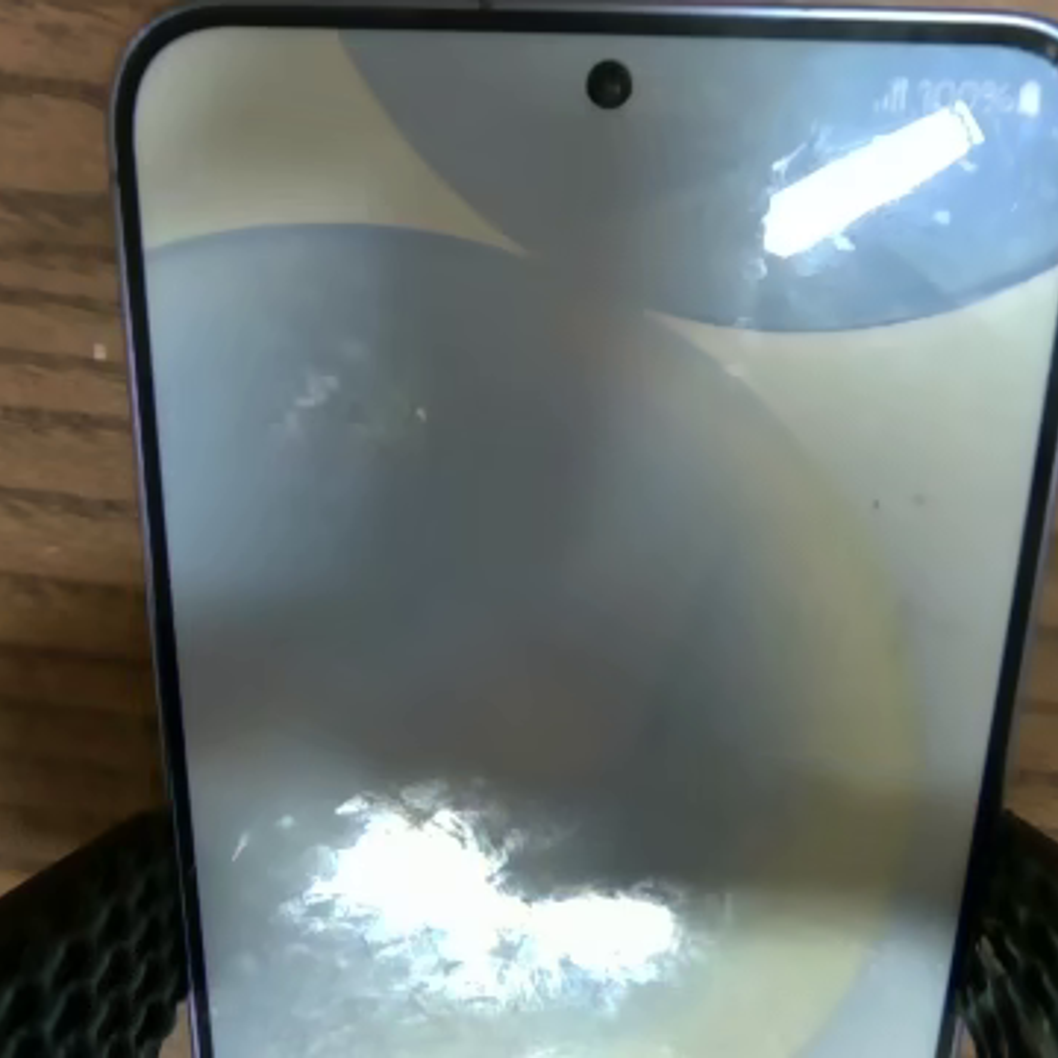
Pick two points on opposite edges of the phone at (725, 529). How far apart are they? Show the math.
Physical span ≈ 7.7 cm
Edges: (148, 529), (1047, 529)
Apparent span = 1047 − 148 = 899 px
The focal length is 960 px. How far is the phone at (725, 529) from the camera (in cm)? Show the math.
Depth = focal length × physical span ÷ apparent span = 960 × 7.7 ÷ 899 = 8.2 cm
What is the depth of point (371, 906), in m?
0.091
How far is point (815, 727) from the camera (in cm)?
8.6
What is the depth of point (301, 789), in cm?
8.8
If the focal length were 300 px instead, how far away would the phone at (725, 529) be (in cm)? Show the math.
Depth = focal length × physical span ÷ apparent span = 300 × 7.7 ÷ 899 = 2.6 cm
